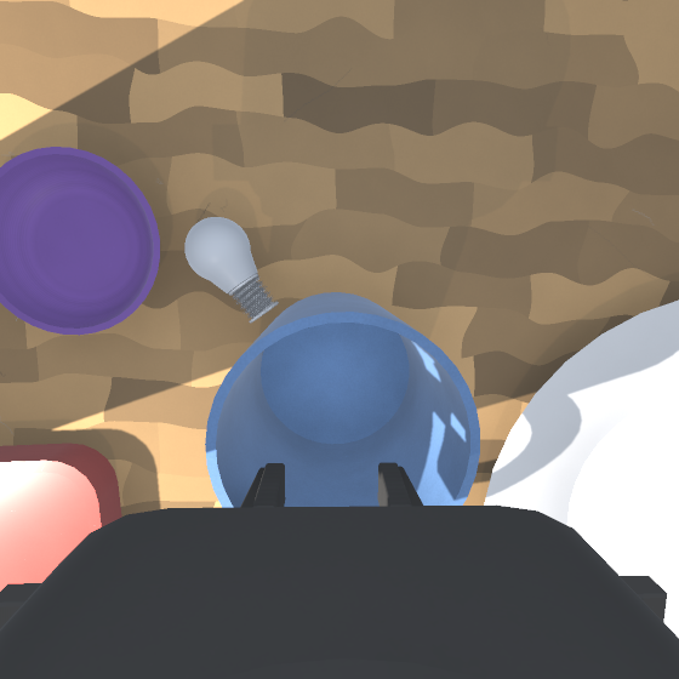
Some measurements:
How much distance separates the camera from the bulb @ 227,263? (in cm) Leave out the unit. 19.8
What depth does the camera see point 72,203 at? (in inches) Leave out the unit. 8.4
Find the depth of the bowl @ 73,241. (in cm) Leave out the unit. 21.5
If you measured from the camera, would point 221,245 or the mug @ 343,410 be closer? point 221,245
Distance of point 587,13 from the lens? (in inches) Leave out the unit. 8.3
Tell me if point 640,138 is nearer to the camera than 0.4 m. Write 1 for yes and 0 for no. 1
